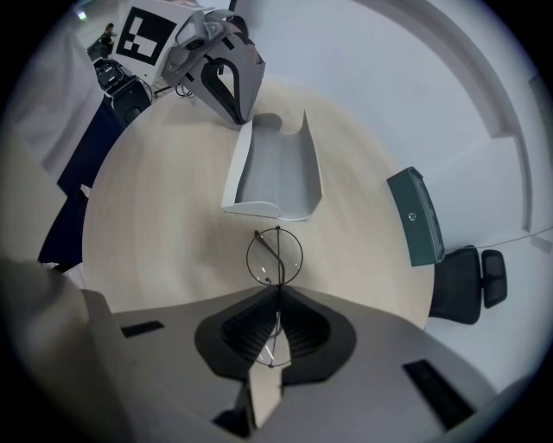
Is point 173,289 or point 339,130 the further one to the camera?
point 339,130

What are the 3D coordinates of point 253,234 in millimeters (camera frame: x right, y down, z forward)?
(-27, 14, 139)

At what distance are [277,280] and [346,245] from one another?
112mm

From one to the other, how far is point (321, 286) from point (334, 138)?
30.6 centimetres

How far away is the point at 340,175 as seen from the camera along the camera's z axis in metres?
0.221

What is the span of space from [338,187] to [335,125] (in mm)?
232

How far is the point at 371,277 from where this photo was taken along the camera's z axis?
0.575 feet

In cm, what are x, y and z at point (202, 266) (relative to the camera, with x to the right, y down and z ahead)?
(-7.4, 4.4, 11.3)

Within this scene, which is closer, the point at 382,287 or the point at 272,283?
the point at 272,283

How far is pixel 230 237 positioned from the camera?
13.0 centimetres

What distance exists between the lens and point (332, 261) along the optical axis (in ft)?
0.525

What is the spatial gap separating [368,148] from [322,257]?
1.258 ft

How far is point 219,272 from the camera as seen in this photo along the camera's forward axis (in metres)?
0.117

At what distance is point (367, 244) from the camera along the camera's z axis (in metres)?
0.192

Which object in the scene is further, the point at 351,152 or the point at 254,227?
the point at 351,152

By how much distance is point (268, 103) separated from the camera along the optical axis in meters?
0.229

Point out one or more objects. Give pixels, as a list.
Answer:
- glasses case [275, 169]
- black chair [467, 278]
- dark green box [415, 217]

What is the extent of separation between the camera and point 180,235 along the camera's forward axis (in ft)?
0.374
